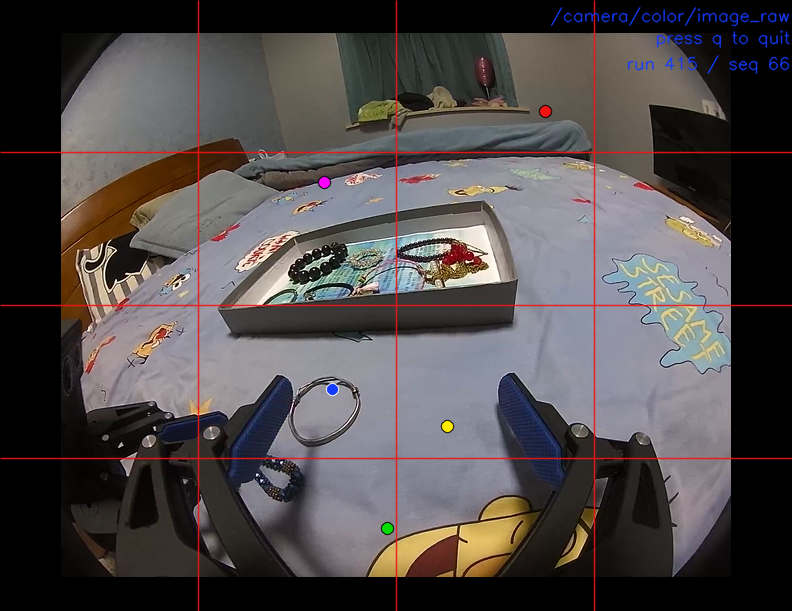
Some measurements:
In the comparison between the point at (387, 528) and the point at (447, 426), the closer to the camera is the point at (387, 528).
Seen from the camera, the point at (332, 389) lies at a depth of 6 inches.
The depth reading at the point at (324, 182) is 40 inches.
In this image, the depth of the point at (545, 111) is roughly 57 inches.
